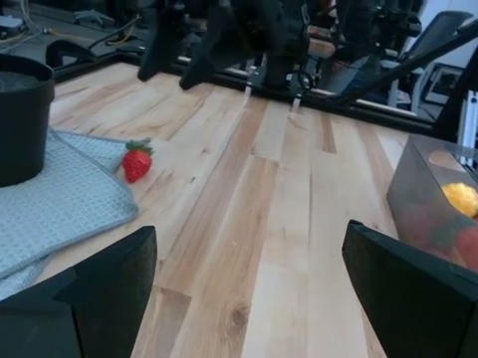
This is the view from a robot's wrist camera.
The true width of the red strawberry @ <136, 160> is 3.3 cm.
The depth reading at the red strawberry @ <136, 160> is 36.7 cm.
